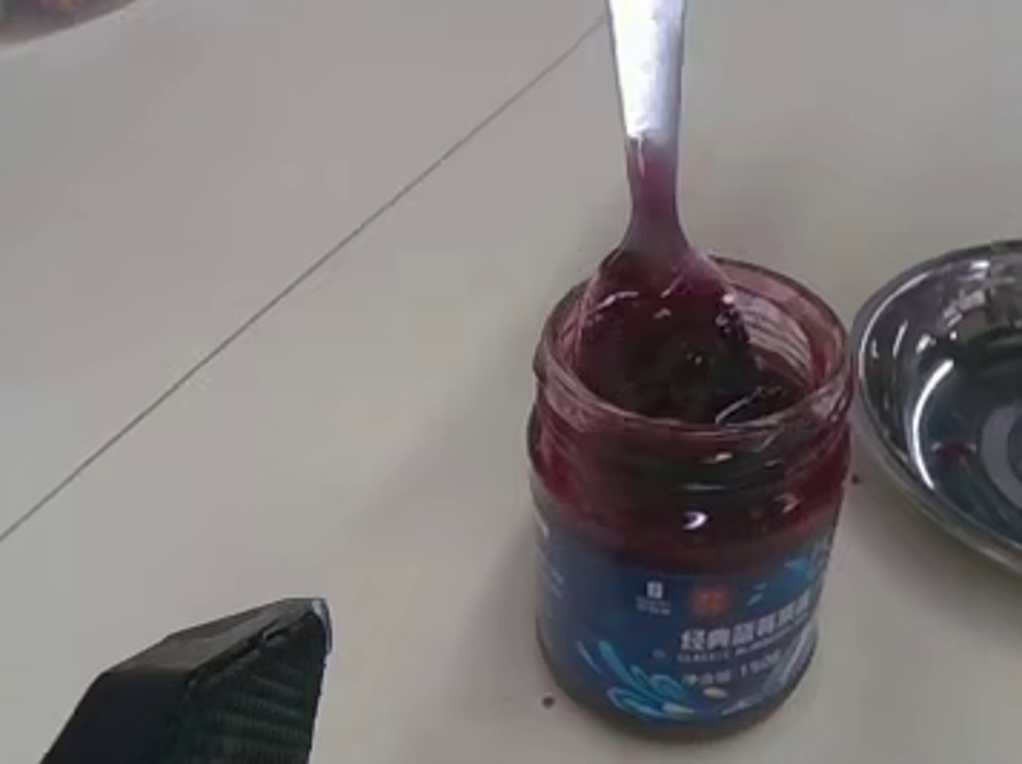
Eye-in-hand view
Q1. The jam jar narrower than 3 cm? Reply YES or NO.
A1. NO

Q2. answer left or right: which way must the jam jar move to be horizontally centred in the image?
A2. left

